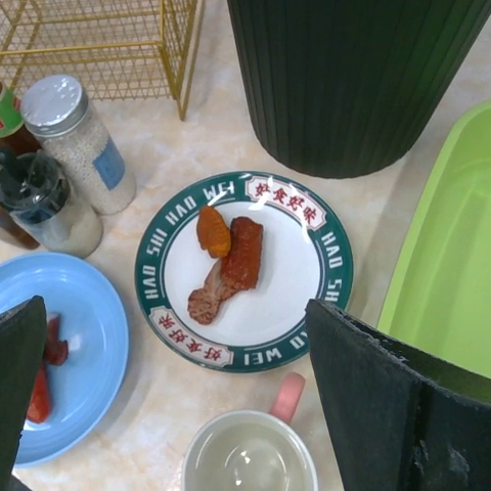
**Question:** How far the fingers are from the silver-lidded jar at (57, 112)? Reply in plain English.
**Answer:** Distance from the fingertips to the silver-lidded jar at (57, 112): 26.9 centimetres.

**Question:** In the left-right direction, how far is the cup from the fingers? Use a full sentence.
**Answer:** The side offset from the fingertips to the cup works out to 5.0 centimetres right.

**Question:** What is the forward (approach-axis) distance from the jaw tips to the cup? Use a full sentence.
**Answer:** The along-axis distance from the fingertips to the cup works out to 1.5 centimetres.

